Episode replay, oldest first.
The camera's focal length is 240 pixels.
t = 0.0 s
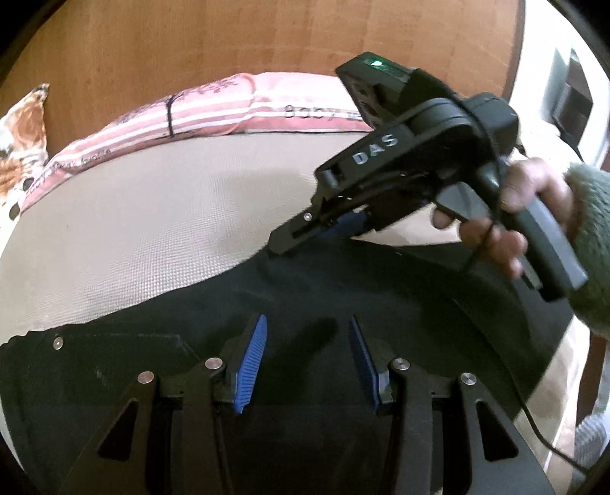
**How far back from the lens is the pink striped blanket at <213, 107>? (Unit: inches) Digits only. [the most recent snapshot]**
11.6

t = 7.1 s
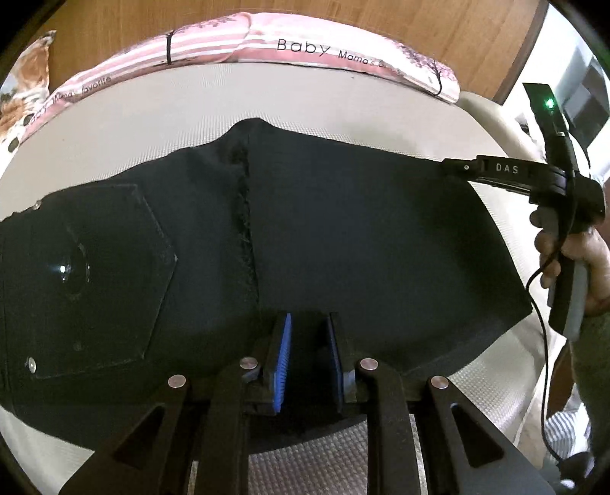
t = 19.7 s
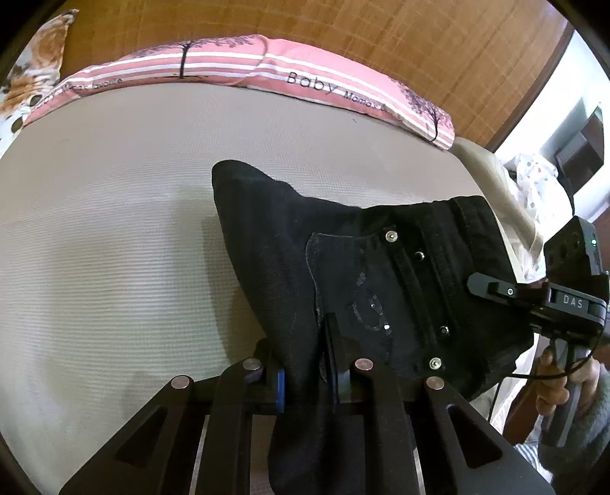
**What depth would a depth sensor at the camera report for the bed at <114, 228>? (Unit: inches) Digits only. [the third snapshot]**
6.1

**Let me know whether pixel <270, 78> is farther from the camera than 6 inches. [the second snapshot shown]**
Yes

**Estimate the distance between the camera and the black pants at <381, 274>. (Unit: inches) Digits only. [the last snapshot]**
6.6

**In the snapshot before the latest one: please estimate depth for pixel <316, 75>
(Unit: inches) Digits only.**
12.1

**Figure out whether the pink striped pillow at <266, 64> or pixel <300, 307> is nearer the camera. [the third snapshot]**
pixel <300, 307>

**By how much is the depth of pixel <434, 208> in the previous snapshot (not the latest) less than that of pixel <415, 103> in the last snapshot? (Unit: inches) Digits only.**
9.5

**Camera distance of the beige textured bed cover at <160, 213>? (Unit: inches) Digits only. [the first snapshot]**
8.5

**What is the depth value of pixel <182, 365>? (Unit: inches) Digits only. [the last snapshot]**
5.2

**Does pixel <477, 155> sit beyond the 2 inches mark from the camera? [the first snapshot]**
Yes

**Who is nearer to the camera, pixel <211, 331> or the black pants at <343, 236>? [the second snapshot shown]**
pixel <211, 331>

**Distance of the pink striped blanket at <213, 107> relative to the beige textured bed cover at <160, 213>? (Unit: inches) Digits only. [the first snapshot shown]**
8.1

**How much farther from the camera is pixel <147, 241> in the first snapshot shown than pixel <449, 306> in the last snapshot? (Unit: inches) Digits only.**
1.8

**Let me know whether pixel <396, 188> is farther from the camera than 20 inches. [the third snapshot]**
No

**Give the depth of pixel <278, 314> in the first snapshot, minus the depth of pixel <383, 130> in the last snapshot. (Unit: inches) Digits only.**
-11.0

